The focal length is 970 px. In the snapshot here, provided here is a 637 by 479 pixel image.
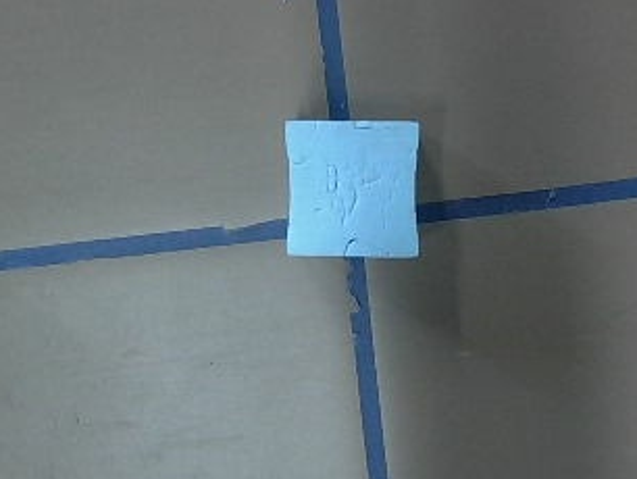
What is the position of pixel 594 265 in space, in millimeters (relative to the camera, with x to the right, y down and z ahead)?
(139, 13, 485)

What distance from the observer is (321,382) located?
19.58 inches

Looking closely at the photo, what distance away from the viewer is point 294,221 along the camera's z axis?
42.8 cm

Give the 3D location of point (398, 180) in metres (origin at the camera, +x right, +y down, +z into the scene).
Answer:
(0.035, -0.026, 0.424)

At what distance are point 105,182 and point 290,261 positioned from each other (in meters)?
0.102

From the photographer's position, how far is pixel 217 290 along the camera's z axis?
49.4 centimetres

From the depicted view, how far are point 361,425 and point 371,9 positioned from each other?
21.1 cm

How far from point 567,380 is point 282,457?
15.2cm

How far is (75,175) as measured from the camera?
0.490m

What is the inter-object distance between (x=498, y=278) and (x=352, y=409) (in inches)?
3.97

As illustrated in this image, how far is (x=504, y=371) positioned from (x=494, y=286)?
0.045m

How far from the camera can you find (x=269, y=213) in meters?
0.489

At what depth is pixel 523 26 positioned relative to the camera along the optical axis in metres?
0.474

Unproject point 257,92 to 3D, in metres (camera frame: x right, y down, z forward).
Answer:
(-0.031, -0.073, 0.483)

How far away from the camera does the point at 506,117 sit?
48.0cm

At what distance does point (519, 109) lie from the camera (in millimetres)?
479

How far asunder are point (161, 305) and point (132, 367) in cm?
3.6

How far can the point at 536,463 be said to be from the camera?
0.498 metres
